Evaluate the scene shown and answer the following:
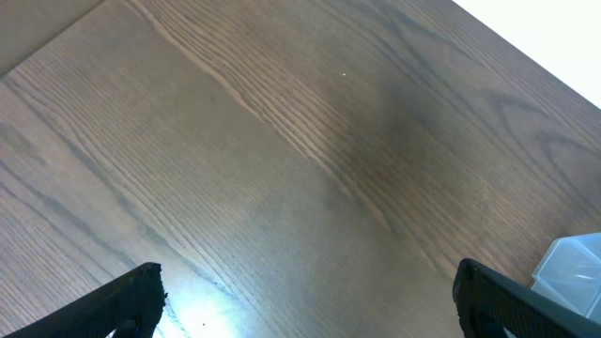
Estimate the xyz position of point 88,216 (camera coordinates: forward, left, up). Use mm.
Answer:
(362, 256, -56)

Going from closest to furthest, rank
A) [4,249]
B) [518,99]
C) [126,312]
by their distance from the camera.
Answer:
1. [126,312]
2. [4,249]
3. [518,99]

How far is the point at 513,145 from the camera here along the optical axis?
42.3 cm

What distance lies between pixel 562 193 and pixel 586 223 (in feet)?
0.153

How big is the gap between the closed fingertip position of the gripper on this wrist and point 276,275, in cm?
28.3

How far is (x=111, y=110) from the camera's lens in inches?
15.51

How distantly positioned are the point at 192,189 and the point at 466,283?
1.122 ft

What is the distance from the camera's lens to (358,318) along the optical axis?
0.357 m

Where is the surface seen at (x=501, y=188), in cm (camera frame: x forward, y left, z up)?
(40.7, -26.9, -2.5)

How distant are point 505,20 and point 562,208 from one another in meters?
0.280

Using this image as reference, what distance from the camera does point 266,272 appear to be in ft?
1.187

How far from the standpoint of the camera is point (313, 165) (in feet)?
1.301

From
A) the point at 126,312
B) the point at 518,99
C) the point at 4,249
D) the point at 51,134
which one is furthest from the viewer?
the point at 518,99

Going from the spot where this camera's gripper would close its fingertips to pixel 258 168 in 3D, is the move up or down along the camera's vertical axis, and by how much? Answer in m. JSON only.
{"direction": "up", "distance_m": 0.035}

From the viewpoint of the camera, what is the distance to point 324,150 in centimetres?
40.3

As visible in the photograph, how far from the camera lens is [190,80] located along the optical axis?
0.412 metres

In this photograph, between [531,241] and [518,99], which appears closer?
[531,241]

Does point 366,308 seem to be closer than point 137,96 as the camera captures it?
Yes

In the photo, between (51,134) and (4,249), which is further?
(51,134)

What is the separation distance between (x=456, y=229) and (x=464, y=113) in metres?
0.165

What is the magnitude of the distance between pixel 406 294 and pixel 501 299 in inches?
12.82

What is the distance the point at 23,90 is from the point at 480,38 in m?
0.646

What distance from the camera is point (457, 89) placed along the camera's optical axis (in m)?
0.438

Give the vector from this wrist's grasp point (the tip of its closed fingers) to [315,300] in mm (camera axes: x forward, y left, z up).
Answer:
(263, -16, -121)

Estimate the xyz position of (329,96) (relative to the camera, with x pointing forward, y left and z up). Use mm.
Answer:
(422, -37, 101)

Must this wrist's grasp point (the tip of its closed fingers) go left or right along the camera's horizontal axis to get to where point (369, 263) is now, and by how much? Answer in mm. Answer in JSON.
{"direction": "right", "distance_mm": 83}

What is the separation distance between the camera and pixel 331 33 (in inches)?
17.62
